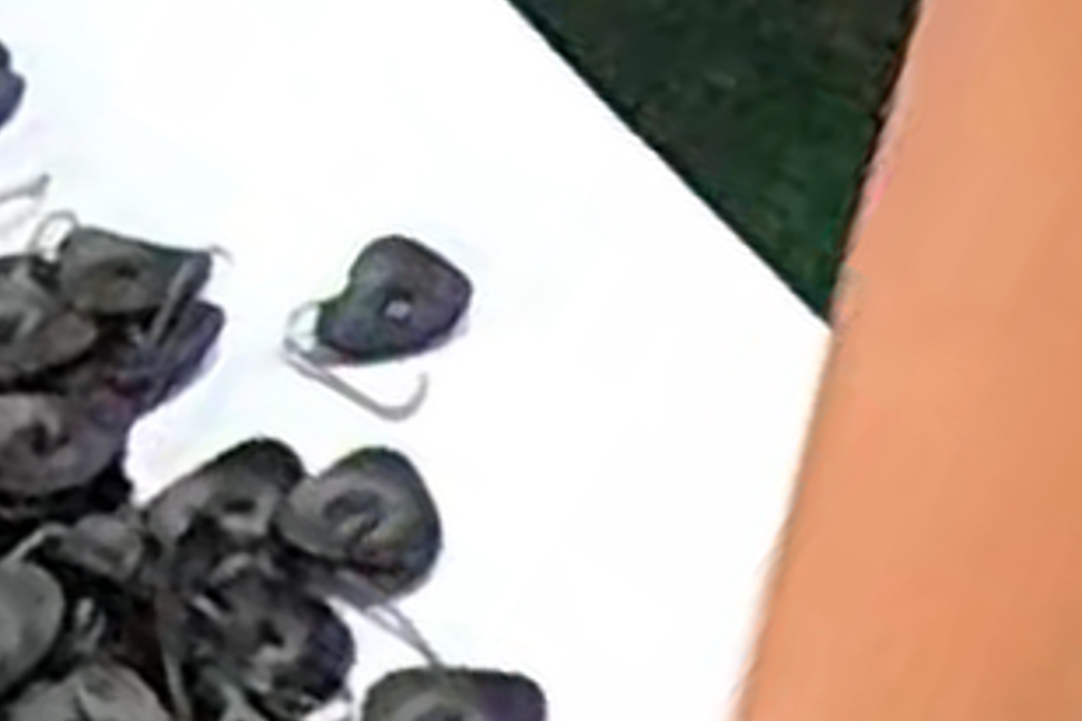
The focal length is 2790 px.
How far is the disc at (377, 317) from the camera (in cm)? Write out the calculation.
Opposite edges: (420, 240), (337, 396)
Physical size ≈ 4.0 cm
Size in the image = sqrt((420 - 337)^2 + (396 - 240)^2) = 177 px
Depth = focal length * physical size / size in the image = 2790 * 4.0 / 177 = 63.1 cm
